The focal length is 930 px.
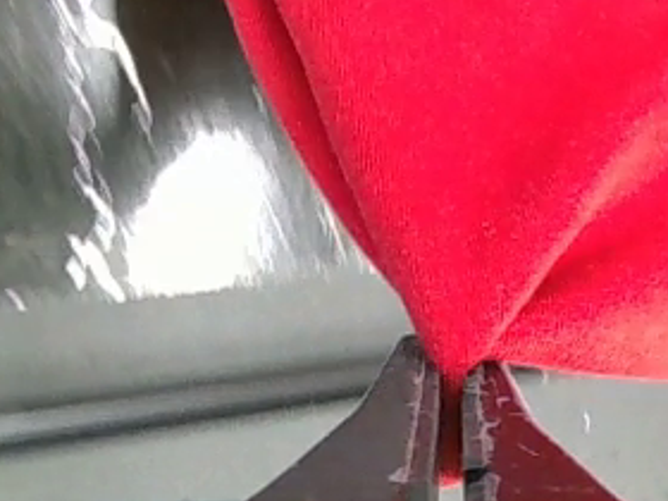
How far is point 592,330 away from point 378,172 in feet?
0.153

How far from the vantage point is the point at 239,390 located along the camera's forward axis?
0.282 metres

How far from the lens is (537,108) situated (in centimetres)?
18.2

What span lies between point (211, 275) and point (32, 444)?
66 millimetres

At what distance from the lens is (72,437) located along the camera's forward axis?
0.876 ft

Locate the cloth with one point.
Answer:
[654, 32]

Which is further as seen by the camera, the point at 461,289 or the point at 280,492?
the point at 461,289

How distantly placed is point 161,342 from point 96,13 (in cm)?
9.0

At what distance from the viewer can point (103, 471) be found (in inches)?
10.66

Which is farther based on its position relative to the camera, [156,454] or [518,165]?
[156,454]

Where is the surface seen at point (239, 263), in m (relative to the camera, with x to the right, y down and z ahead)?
(-0.026, 0.004, 0.270)

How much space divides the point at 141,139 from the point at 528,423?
170 millimetres

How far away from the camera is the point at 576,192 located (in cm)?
16.4

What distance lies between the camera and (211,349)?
27.6cm

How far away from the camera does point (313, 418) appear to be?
29.0 cm

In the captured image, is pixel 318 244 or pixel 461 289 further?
pixel 318 244

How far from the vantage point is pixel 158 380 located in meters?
0.274

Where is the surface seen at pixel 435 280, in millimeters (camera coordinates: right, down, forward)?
(16, 5, 147)
